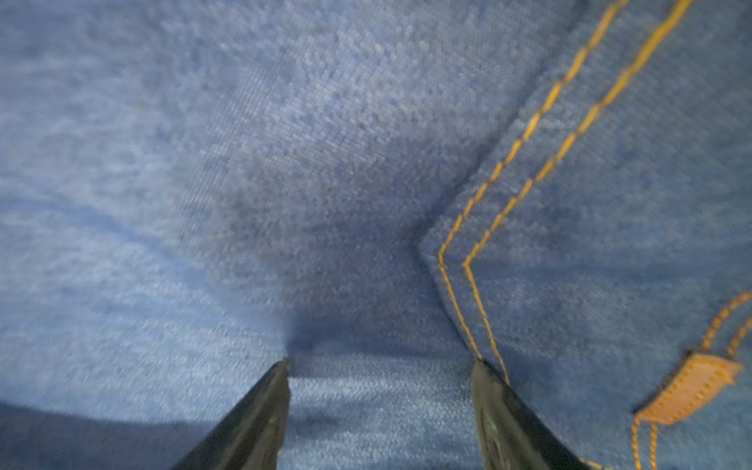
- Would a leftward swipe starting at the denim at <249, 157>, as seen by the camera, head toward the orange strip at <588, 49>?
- No
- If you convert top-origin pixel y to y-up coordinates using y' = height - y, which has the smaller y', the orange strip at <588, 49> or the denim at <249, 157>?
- The denim
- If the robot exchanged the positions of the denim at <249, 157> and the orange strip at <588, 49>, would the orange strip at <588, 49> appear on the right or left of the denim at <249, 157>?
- Left
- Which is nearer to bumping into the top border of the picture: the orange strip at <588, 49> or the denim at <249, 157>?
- The orange strip
